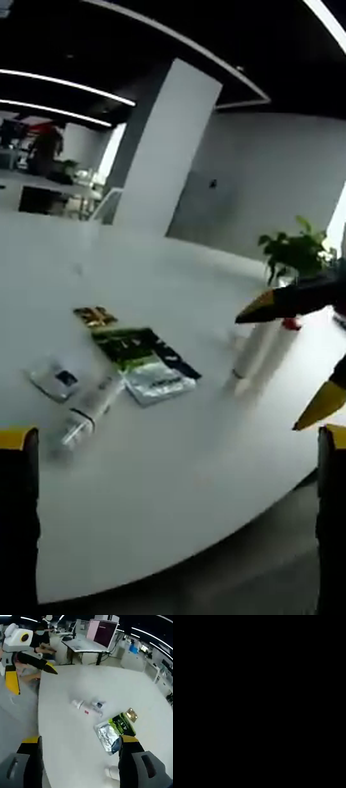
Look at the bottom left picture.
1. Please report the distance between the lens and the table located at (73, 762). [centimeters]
18.1 centimeters.
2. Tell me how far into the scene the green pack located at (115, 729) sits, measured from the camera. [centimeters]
27.0 centimeters.
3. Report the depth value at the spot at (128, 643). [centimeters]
216.1 centimeters.
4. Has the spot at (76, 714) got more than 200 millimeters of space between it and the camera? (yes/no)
Yes.
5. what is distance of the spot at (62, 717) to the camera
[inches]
10.3 inches.
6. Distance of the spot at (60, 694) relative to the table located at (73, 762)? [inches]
10.2 inches.
